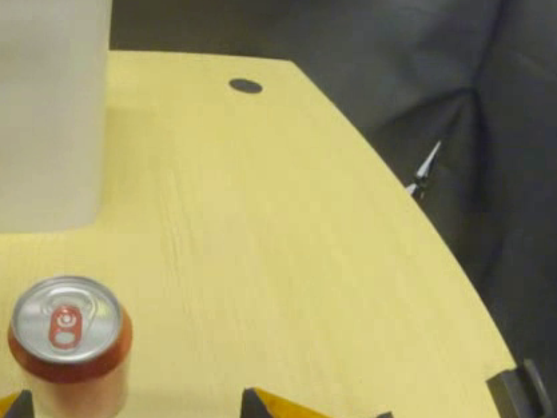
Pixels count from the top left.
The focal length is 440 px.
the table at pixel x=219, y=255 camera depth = 38 centimetres
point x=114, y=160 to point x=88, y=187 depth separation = 11 centimetres
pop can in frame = true
